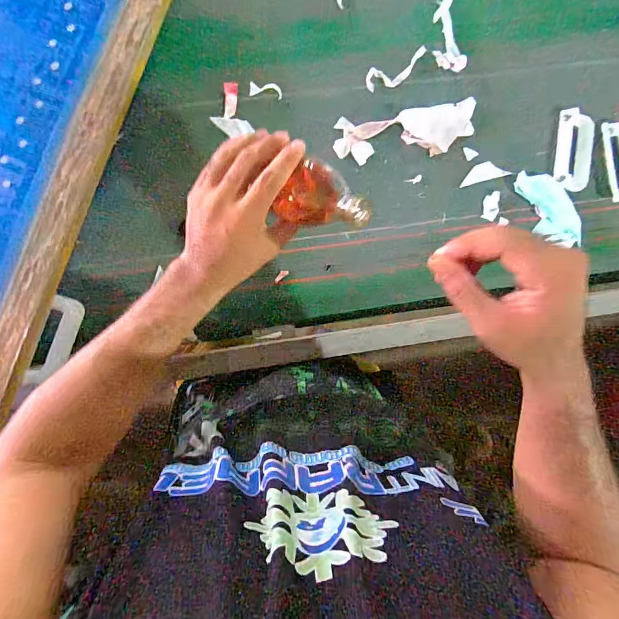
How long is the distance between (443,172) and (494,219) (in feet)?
0.355

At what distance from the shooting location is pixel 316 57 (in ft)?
1.910

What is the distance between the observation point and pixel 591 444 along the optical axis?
0.306 m

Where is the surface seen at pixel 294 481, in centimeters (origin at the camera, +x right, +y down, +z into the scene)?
(-1.2, 14.1, 31.4)

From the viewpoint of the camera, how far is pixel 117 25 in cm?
52.2

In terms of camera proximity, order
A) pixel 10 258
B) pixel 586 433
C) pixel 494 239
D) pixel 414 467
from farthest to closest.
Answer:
pixel 10 258 > pixel 414 467 > pixel 586 433 > pixel 494 239

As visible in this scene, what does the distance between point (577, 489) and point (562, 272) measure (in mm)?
189

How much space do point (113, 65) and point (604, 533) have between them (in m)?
0.742

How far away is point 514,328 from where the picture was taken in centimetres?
27.1

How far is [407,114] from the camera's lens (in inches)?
23.09

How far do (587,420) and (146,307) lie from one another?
39.2cm

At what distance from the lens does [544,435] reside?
0.314 meters

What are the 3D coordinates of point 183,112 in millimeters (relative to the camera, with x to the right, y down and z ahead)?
(-178, -278, 554)

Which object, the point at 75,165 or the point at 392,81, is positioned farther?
the point at 392,81

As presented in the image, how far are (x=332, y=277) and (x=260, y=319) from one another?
12.7cm

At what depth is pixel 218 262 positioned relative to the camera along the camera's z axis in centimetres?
37.0

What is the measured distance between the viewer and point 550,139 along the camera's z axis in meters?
0.599

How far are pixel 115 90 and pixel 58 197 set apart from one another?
160mm

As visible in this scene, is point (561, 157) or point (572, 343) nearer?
point (572, 343)

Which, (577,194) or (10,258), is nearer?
(10,258)

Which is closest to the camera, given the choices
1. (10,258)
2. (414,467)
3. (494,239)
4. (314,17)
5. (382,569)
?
(382,569)

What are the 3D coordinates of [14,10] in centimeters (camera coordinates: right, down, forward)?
(-38.6, -39.1, 51.8)

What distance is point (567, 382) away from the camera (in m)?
0.287
